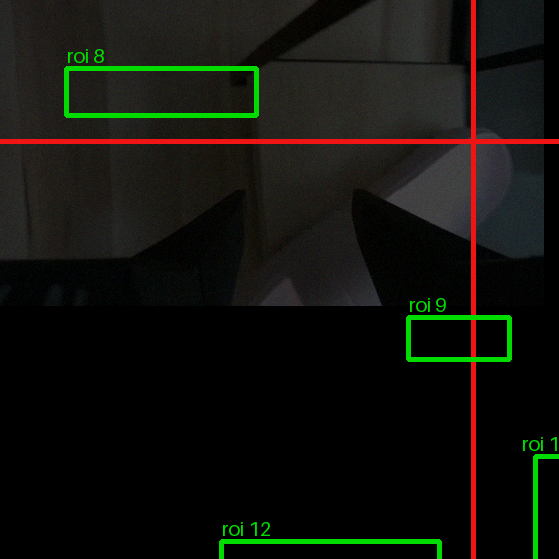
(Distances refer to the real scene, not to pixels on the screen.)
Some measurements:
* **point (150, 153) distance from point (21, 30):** 0.09 m
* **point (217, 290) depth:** 0.07 m
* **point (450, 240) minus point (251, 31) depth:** -0.14 m
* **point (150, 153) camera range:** 0.18 m
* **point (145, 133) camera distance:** 0.18 m
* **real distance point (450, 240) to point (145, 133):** 0.18 m
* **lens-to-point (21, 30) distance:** 0.15 m
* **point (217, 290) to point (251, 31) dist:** 0.19 m
